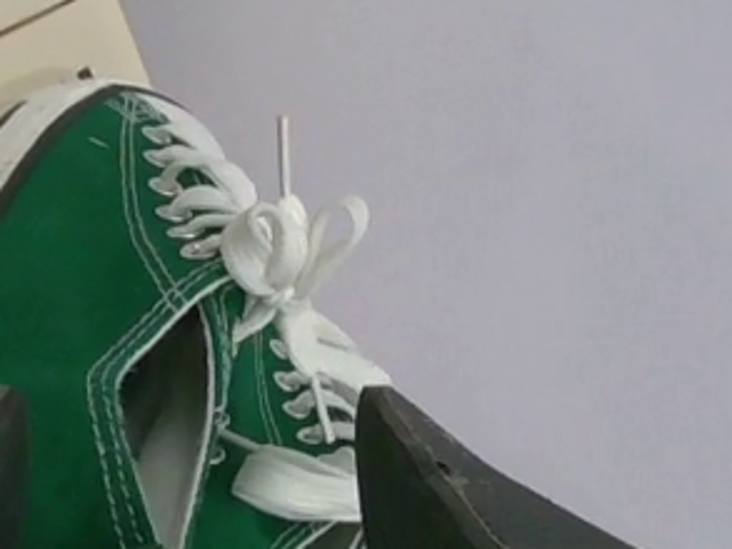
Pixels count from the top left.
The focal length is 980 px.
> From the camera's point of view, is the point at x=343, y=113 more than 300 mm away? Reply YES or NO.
YES.
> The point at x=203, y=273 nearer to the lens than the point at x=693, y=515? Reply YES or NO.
YES.
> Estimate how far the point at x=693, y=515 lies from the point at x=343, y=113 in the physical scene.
243 mm.
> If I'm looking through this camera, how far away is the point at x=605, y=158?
442 mm.
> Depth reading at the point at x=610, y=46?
430 mm.
